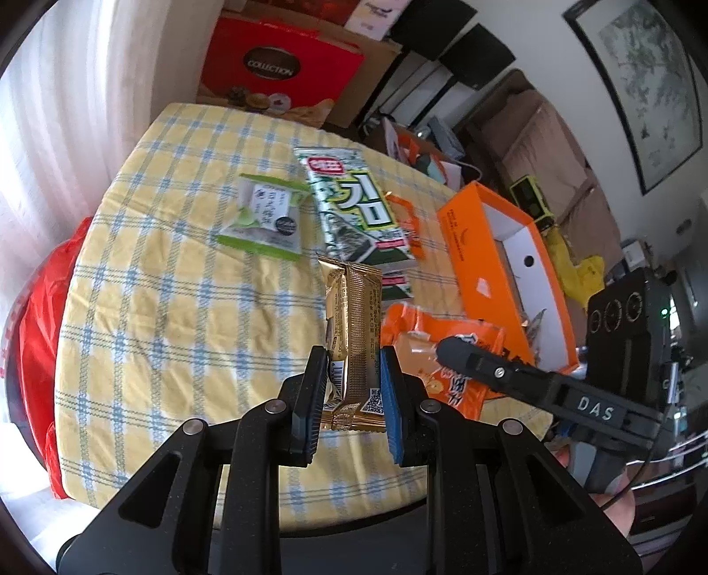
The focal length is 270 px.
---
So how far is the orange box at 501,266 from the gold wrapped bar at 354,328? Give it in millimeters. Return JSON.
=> {"value_mm": 198}
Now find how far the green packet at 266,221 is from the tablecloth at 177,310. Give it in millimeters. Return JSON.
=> {"value_mm": 93}
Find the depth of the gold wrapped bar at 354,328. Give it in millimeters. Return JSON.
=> {"value_mm": 118}
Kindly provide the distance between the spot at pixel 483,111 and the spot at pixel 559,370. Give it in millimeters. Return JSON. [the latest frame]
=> {"value_mm": 1043}
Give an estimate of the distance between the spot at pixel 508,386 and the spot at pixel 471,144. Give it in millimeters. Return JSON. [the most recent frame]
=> {"value_mm": 1044}
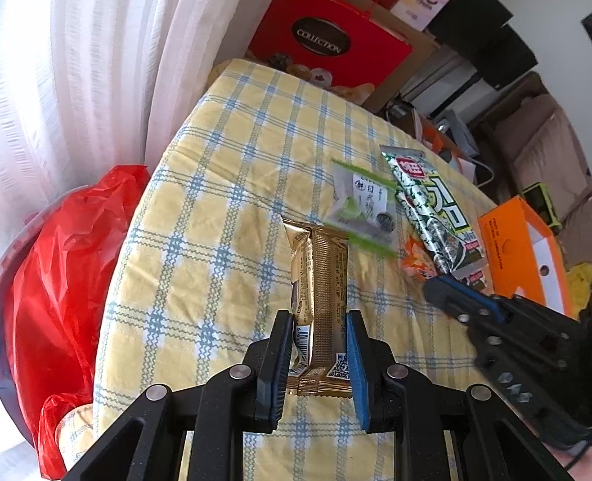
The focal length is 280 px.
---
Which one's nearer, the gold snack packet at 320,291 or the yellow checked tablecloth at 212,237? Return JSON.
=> {"value": "gold snack packet"}
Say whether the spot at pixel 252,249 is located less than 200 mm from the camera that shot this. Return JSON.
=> {"value": true}
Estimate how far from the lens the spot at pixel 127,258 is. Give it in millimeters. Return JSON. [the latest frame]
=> {"value_mm": 139}
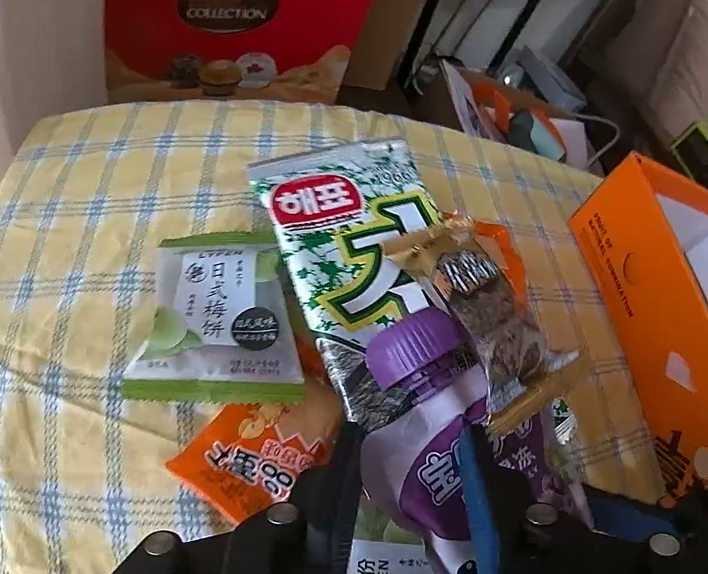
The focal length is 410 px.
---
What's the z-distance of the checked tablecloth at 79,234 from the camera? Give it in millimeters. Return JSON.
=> {"value_mm": 169}
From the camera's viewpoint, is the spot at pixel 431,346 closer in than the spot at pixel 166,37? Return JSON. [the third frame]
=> {"value": true}
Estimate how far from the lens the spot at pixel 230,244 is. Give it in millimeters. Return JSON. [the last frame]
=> {"value_mm": 164}
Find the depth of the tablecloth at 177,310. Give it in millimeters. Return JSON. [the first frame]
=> {"value_mm": 156}
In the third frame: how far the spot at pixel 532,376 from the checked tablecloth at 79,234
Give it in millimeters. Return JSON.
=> {"value_mm": 206}
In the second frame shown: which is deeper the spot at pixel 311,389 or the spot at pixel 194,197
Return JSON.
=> {"value": "spot at pixel 194,197"}
